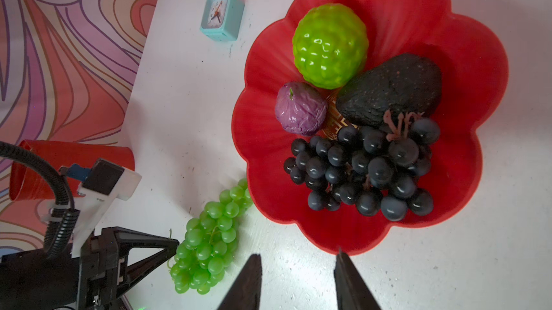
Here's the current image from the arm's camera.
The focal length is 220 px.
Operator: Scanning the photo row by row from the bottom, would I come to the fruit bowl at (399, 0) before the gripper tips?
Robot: no
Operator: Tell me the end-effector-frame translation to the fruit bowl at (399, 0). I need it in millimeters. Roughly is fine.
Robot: right by 91 millimetres, up by 108 millimetres, forward by 178 millimetres
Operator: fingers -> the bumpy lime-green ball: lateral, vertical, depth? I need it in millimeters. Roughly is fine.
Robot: right by 26 millimetres, up by 75 millimetres, forward by 158 millimetres
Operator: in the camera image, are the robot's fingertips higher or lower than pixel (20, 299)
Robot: higher
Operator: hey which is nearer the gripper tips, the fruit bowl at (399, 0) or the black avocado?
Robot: the black avocado
